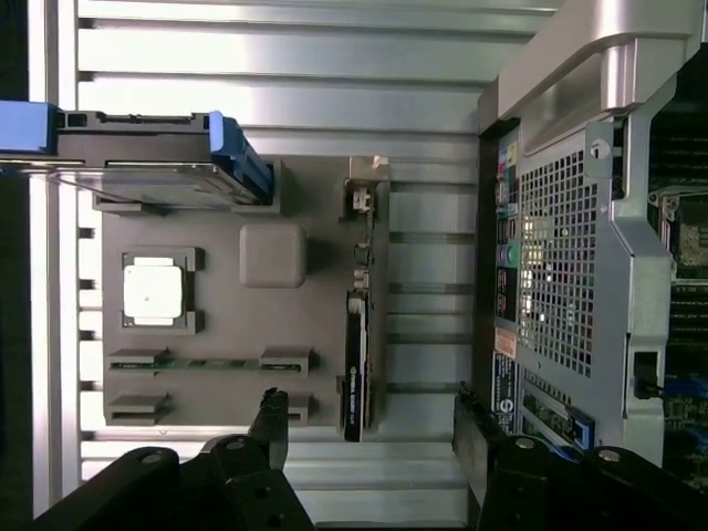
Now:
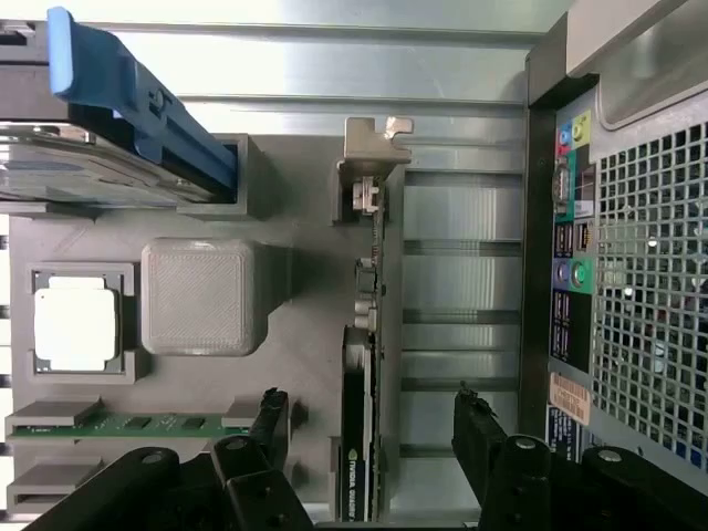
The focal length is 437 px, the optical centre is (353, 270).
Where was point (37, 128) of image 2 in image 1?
[193, 166]
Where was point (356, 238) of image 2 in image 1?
[355, 230]
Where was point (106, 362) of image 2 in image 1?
[174, 319]
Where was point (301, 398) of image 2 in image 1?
[314, 347]
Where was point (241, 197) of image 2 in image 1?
[276, 201]
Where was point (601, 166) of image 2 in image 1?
[521, 180]
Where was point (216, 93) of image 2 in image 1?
[252, 124]
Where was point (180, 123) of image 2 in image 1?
[251, 156]
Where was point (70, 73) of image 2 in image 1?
[221, 142]
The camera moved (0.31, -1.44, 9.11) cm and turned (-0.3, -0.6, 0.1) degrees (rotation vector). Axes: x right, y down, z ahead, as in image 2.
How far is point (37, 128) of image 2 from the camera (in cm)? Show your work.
In image 1: (193, 166)
Lens distortion: small
With the camera's turn undone = (193, 166) rotated by (0.3, 0.6, -0.1) degrees = (198, 164)
Disparity in x = 198 − 37 = 161 px
Pixels from centre = 198 − 353 = -155 px
Depth = (focal length × move right − pixels from centre × move ahead) ÷ disparity = (437 × 0.31 − (-155) × 9.11) ÷ 161 = (135.47 − (-1412.05)) ÷ 161 = 1547.52 ÷ 161 = 9.6 cm
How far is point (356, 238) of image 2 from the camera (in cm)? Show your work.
In image 1: (355, 230)
Lens distortion: small
With the camera's turn undone = (355, 230) rotated by (0.3, 0.6, -0.1) degrees = (360, 228)
Disparity in y = 228 − 238 = -10 px
Pixels from centre = 228 − 270 = -42 px
Depth = (focal length × move down − pixels from centre × move ahead) ÷ disparity = (437 × (-1.44) − (-42) × 9.11) ÷ (-10) = (-629.28 − (-382.62)) ÷ (-10) = -246.66 ÷ (-10) = 24.7 cm
